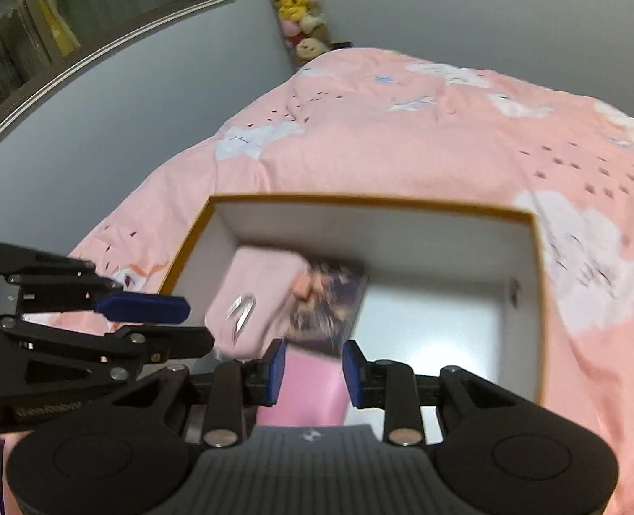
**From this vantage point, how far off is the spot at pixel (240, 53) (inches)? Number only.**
55.0

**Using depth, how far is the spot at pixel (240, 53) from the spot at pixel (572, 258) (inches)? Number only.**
67.7

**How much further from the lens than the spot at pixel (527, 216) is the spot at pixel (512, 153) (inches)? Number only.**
6.4

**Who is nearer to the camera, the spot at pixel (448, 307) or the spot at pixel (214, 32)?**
spot at pixel (448, 307)

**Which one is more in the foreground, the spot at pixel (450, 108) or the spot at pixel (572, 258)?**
spot at pixel (572, 258)

